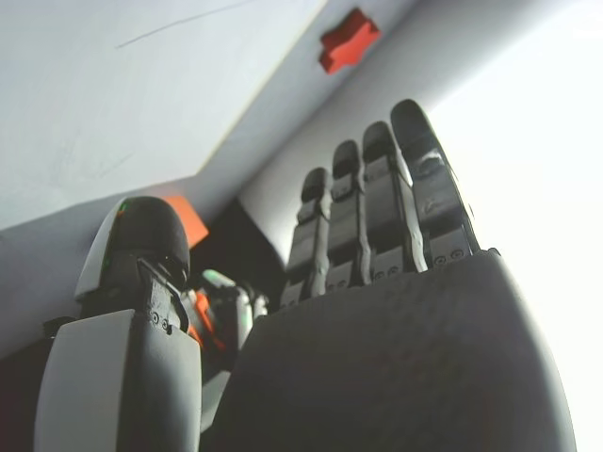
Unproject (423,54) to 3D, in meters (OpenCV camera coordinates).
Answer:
(0.106, -0.184, 0.310)

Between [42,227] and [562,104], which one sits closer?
[42,227]

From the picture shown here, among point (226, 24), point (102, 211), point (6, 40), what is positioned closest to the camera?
point (6, 40)

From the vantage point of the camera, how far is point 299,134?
0.393 meters

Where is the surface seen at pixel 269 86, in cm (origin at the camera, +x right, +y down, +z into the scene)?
(-3.9, -11.7, 24.1)

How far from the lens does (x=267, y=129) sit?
1.031 ft

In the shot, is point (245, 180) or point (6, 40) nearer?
point (6, 40)

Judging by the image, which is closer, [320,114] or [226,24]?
[226,24]

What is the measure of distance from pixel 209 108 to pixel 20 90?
11.2cm

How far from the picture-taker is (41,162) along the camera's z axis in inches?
5.86

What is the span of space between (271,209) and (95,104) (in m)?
0.320

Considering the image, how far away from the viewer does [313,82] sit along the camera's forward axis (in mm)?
289

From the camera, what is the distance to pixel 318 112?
0.371 m

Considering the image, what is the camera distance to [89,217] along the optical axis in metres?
0.230

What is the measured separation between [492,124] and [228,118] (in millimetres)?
263

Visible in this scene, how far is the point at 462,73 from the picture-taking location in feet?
1.005

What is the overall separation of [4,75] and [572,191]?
43.2 centimetres

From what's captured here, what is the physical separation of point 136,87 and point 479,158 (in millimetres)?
324

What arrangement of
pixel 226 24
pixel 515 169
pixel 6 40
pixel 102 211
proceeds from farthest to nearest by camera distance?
1. pixel 515 169
2. pixel 102 211
3. pixel 226 24
4. pixel 6 40

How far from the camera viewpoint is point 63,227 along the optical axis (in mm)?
216

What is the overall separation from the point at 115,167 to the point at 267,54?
123 millimetres

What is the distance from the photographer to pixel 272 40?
0.191m

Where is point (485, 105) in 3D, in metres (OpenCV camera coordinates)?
(0.170, -0.132, 0.311)
